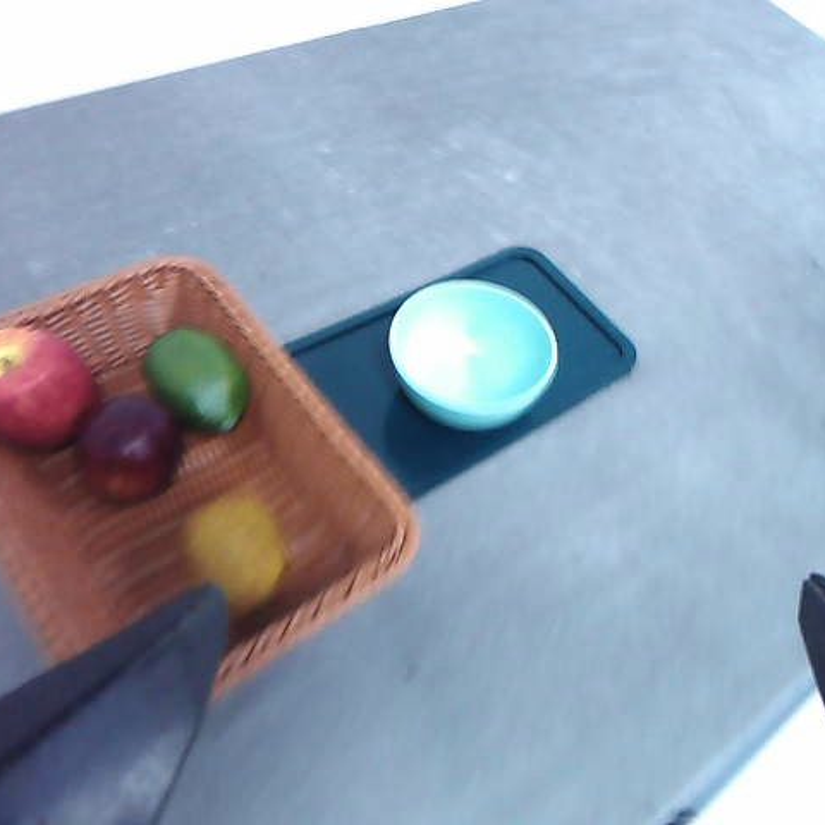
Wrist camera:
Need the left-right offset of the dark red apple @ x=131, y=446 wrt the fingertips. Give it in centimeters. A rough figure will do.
Left: 23 cm.
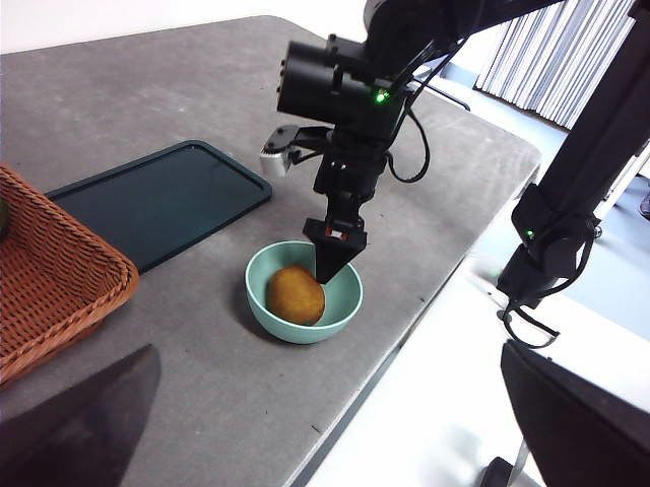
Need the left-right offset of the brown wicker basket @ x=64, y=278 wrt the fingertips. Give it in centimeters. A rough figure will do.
Left: 26 cm.
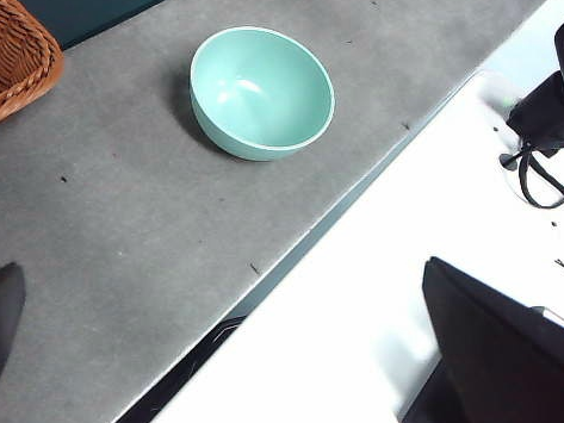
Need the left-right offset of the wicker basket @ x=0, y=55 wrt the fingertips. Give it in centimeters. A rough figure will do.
Left: 17 cm.
